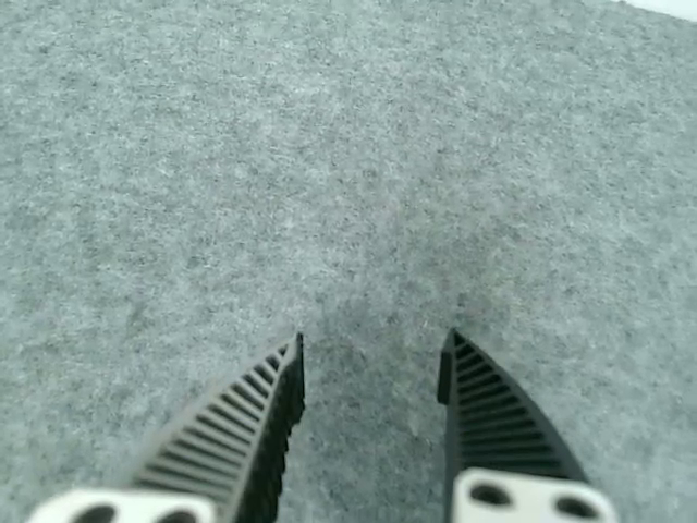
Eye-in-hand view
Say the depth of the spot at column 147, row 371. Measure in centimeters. Depth: 17.2 cm.
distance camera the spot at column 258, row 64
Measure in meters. I'd estimate 0.206 m.
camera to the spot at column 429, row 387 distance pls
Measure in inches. The spot at column 429, row 387 sits about 6.9 in away.
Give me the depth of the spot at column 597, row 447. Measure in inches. 6.8 in, roughly.
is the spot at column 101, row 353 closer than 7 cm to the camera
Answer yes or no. No
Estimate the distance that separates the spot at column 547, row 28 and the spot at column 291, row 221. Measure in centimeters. Looks like 14.4 cm.
